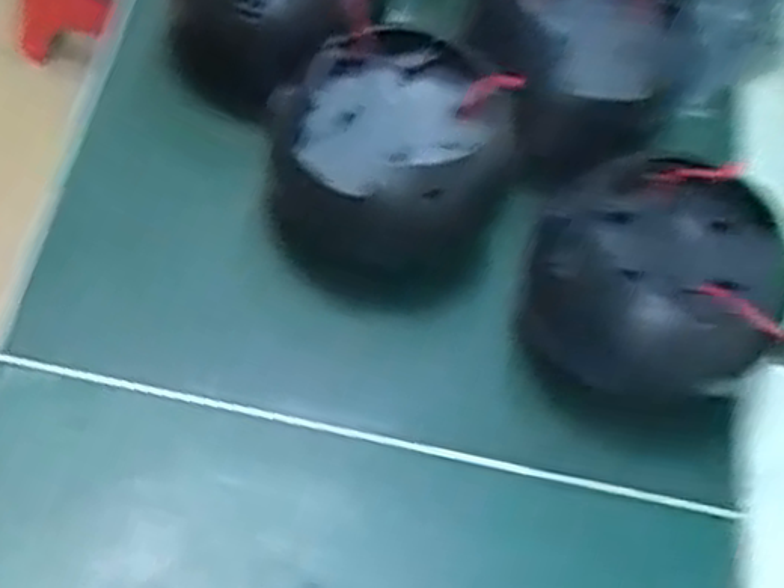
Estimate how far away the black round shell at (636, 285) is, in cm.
58.9
